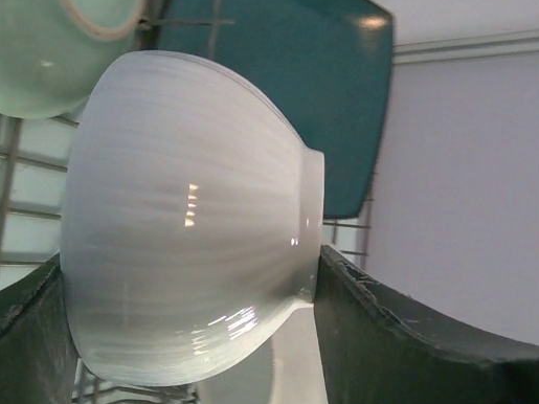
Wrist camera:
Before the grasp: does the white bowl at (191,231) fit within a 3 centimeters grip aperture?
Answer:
Nope.
